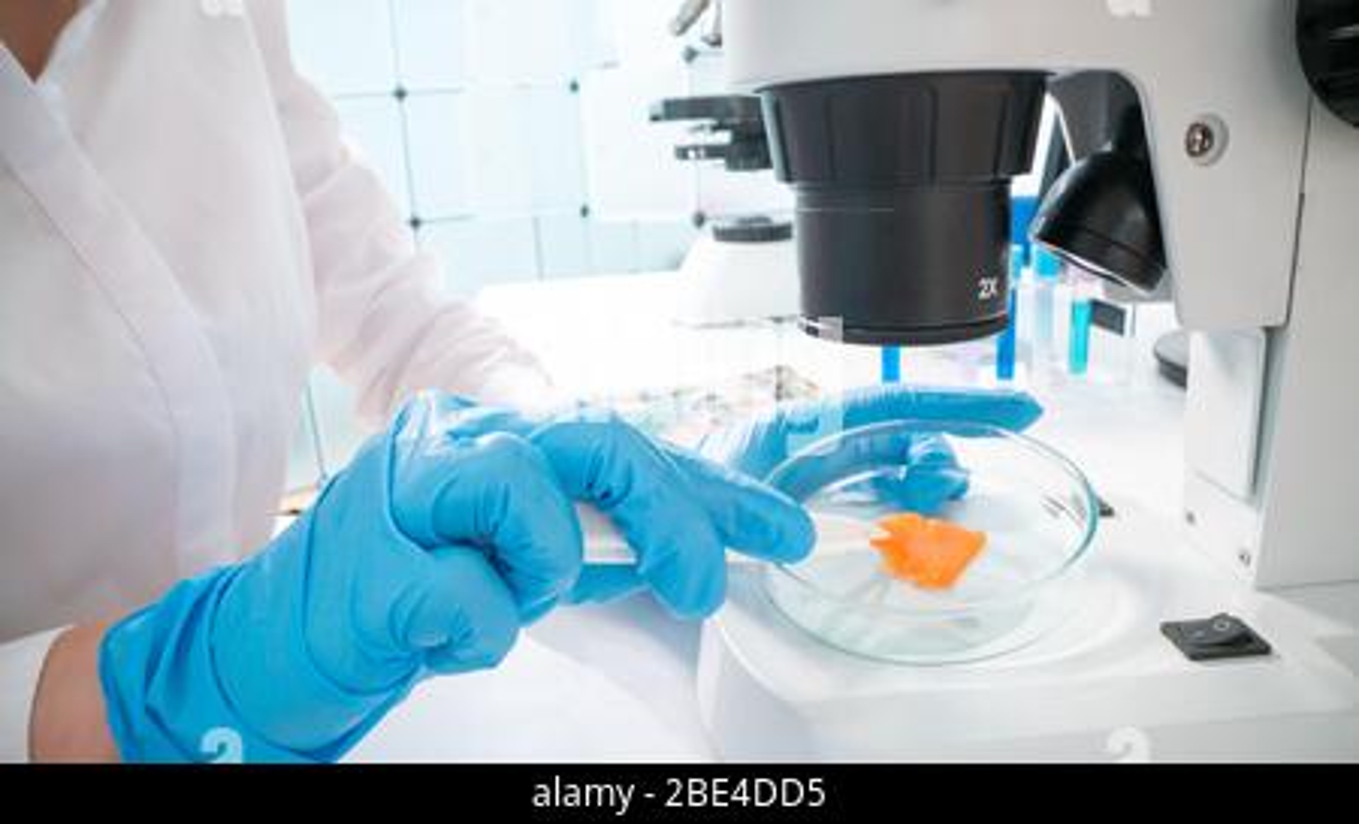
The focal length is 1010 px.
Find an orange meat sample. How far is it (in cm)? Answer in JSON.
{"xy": [925, 550], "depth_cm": 28.7}
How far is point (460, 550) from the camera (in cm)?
25.9
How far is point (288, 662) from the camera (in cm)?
25.7
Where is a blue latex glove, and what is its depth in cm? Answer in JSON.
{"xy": [415, 578], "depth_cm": 24.9}
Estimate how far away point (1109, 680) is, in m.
0.249
